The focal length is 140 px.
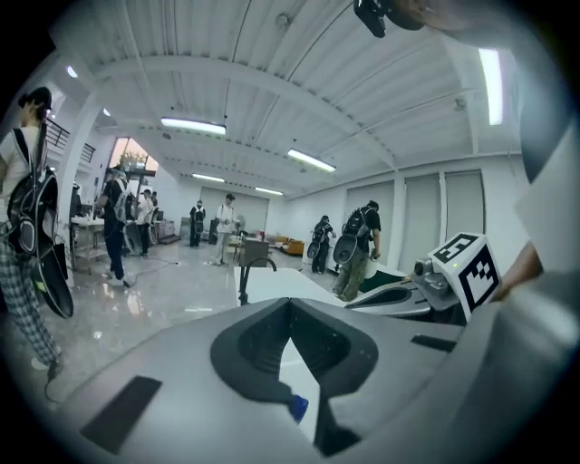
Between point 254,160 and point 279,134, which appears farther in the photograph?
point 254,160

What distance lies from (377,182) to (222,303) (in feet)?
14.230

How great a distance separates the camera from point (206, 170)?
4420mm

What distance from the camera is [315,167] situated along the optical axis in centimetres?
378.4

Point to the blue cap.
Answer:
(298, 407)

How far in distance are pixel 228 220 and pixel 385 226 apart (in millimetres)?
3813

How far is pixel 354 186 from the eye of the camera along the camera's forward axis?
12.749ft

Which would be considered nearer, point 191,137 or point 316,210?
point 191,137

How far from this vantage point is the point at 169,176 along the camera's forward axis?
4506mm

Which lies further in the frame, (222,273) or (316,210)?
(316,210)

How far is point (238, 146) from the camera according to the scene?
297.7 centimetres

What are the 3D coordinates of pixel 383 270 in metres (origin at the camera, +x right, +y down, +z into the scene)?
(1.878, 0.807, 2.371)

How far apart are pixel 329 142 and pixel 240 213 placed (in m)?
4.295

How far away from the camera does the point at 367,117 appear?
5.369ft

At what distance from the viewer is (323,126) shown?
2103 millimetres

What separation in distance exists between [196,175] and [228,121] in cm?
318.2

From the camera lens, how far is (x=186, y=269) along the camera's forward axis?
2.389m

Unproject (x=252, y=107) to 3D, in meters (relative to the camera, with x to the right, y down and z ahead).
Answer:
(-0.621, -2.046, 1.781)
